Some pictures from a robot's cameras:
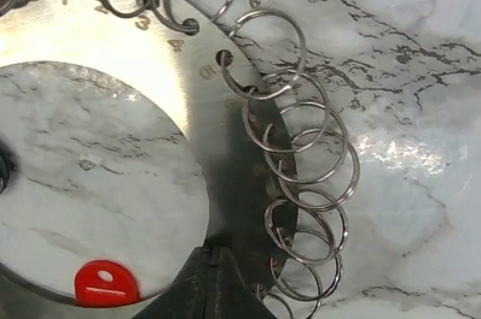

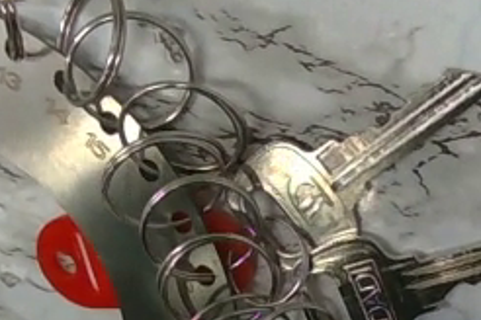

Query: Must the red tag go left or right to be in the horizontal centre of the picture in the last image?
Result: right
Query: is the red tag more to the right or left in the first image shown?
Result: left
